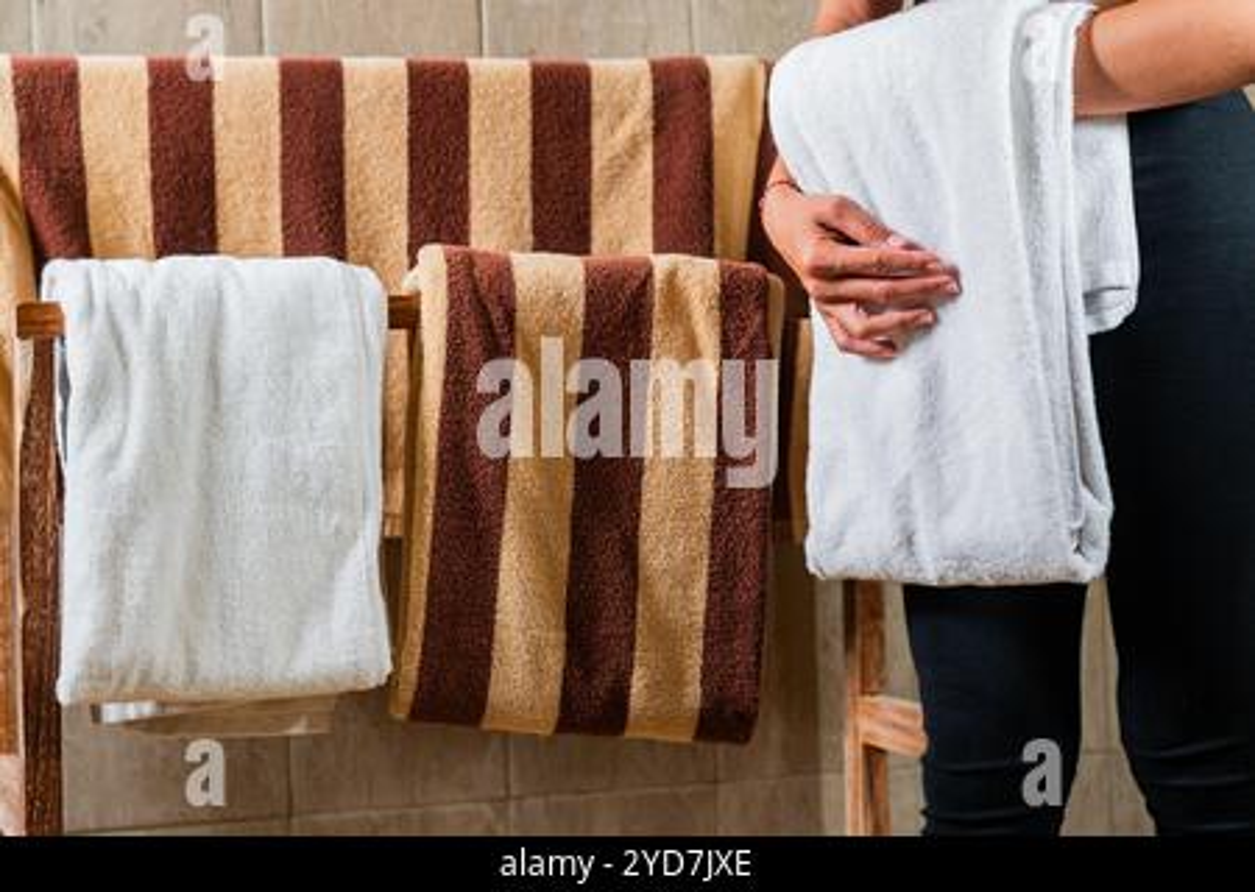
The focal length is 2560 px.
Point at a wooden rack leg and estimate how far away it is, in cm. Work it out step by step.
Pixel: (43, 603)
Edges: (43, 341), (43, 832)
Apparent span = 832 - 341 = 491 px
Real span ~ 46.8 cm
Distance = focal length * real span / apparent span = 2560 * 46.8 / 491 = 244.0 cm
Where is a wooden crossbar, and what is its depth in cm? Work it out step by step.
Pixel: (54, 316)
Edges: (18, 321), (416, 310)
Apparent span = sqrt((416 - 18)**2 + (321 - 310)**2) = 398 px
Real span ~ 38.0 cm
Distance = focal length * real span / apparent span = 2560 * 38.0 / 398 = 244.4 cm
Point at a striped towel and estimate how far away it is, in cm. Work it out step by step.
Pixel: (587, 525)
Edges: (581, 731), (592, 263)
Apparent span = sqrt((592 - 581)**2 + (731 - 263)**2) = 468 px
Real span ~ 48.6 cm
Distance = focal length * real span / apparent span = 2560 * 48.6 / 468 = 265.8 cm
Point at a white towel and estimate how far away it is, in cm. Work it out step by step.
Pixel: (221, 480)
Edges: (216, 257), (227, 698)
Apparent span = sqrt((227 - 216)**2 + (698 - 257)**2) = 441 px
Real span ~ 42.8 cm
Distance = focal length * real span / apparent span = 2560 * 42.8 / 441 = 248.5 cm
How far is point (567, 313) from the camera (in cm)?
263.2
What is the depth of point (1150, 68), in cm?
202.0
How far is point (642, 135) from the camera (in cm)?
287.7
